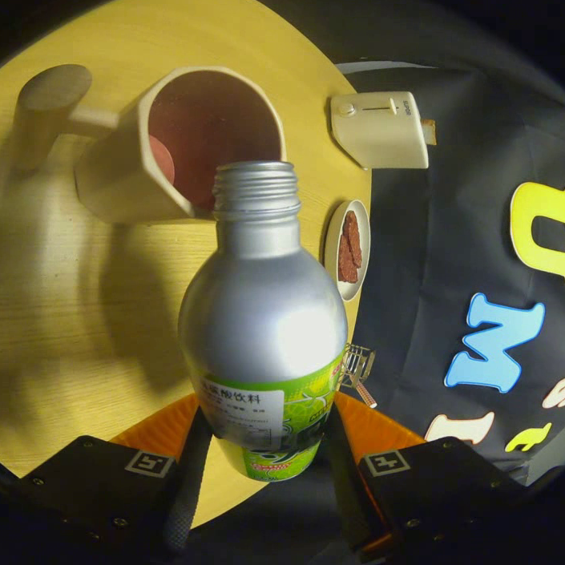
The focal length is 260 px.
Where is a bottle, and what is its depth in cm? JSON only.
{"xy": [262, 312], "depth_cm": 7.5}
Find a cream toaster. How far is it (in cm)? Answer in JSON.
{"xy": [382, 130], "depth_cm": 34.6}
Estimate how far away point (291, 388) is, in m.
0.081
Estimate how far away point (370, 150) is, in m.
0.413
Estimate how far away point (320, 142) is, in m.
0.378
